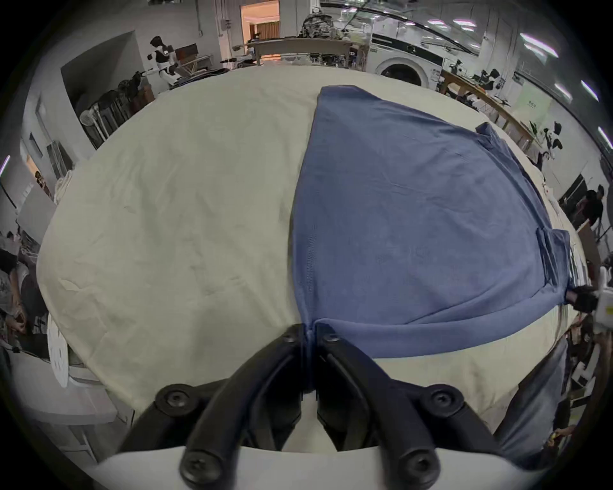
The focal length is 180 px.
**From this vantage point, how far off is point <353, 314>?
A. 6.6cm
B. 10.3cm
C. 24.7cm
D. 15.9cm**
D. 15.9cm

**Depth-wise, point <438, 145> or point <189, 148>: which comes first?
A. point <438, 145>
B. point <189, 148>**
B. point <189, 148>

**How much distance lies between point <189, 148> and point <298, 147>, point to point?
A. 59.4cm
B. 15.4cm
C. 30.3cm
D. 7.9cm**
B. 15.4cm

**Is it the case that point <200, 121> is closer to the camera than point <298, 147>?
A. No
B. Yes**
A. No

